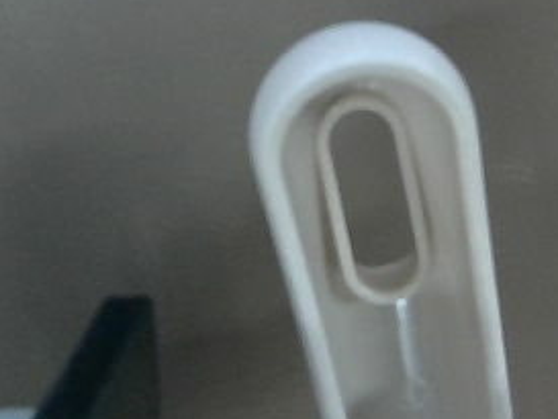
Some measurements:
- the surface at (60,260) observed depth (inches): 9.0
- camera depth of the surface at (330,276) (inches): 8.7
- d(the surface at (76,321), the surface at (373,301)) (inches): 2.7
